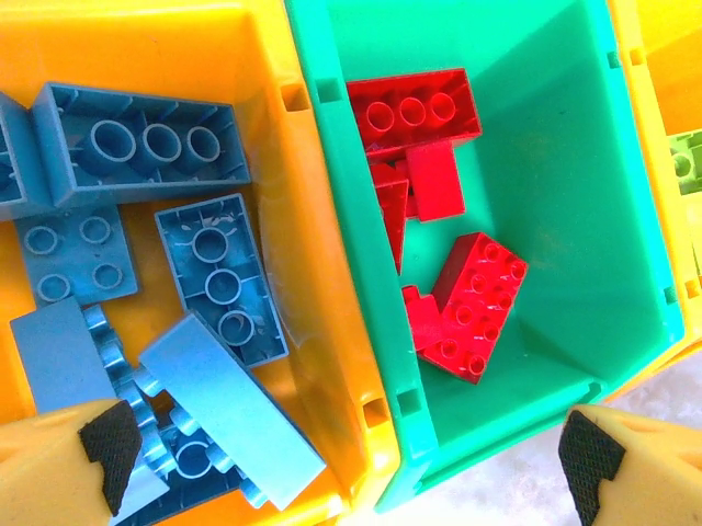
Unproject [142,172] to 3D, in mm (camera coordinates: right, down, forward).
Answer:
(-67, -31, 143)

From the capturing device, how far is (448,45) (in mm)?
180

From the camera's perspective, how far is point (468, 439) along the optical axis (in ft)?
0.55

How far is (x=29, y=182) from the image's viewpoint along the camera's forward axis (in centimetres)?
11.7

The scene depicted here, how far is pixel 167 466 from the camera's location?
0.428 feet

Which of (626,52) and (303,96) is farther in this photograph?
(626,52)

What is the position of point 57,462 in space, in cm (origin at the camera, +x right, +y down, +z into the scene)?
(-4.7, 3.2, 7.0)

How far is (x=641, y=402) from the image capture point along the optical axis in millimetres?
261

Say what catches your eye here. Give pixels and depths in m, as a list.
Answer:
- green bin [570, 132]: 0.173 m

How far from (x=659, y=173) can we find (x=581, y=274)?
0.159ft

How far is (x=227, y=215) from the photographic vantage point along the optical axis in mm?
161

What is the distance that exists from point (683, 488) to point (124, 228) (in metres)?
0.16

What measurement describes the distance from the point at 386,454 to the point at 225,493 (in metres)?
0.07

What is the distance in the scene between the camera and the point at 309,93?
0.12 meters

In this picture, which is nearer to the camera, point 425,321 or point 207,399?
point 207,399

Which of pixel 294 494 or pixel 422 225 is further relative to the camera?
pixel 422 225

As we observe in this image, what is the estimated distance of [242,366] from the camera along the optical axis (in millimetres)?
129

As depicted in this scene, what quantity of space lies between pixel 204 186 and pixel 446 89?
0.12m
